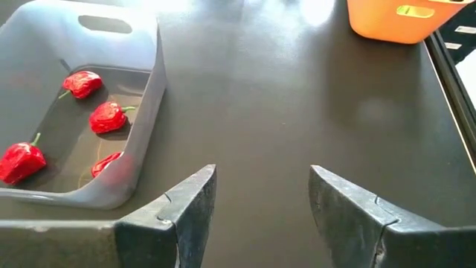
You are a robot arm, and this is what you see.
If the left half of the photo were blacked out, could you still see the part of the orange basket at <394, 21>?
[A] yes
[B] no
A
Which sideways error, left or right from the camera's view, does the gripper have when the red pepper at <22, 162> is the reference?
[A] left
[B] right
B
